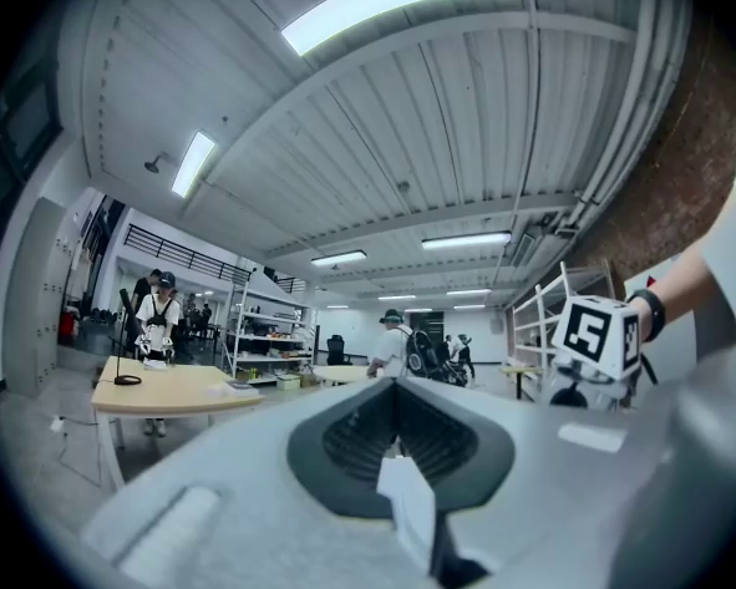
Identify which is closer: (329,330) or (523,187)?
(523,187)

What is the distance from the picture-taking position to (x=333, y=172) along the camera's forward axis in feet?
5.69

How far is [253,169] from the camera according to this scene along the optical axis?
65.31 inches

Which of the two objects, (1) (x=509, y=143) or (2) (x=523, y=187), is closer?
(1) (x=509, y=143)

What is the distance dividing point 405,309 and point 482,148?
12.669 ft

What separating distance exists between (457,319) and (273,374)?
15.118ft

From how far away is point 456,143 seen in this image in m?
1.23

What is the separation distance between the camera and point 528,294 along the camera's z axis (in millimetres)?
3621

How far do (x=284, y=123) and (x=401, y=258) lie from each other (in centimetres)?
297.2

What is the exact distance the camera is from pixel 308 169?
1698mm

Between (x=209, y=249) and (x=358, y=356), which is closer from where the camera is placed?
(x=358, y=356)

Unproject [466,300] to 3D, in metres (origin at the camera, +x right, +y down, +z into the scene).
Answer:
(2.425, 0.172, 4.265)

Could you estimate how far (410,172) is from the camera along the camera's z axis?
1.65 meters

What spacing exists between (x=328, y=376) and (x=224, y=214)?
2859 millimetres

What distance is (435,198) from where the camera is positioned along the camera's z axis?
1977mm

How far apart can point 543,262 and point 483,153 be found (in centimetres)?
264.0

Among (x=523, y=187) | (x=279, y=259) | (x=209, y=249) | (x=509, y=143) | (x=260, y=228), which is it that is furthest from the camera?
(x=209, y=249)

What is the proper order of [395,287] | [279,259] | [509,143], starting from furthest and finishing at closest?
[395,287], [279,259], [509,143]

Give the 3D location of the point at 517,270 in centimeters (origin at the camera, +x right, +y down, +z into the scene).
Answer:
(305.4, -46.1, 315.0)

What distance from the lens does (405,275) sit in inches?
157.11

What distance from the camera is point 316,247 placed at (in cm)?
308.6

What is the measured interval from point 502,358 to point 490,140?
15.940 ft

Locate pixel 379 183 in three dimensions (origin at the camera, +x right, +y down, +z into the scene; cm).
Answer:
(10.9, -121.8, 185.7)
